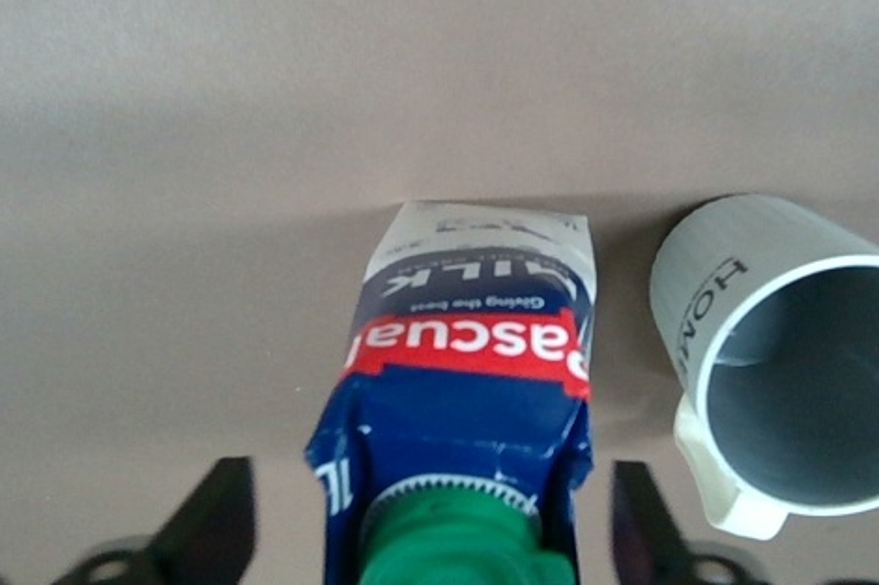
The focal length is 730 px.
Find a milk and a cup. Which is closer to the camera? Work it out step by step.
Milk: pixel (468, 417), depth ≈ 11.8 cm
Cup: pixel (836, 354), depth ≈ 27.6 cm
Compare the depths: 11.8 < 27.6
Closer to the camera: milk
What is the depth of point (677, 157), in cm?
28.5
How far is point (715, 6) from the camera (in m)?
0.27
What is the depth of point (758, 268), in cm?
20.9
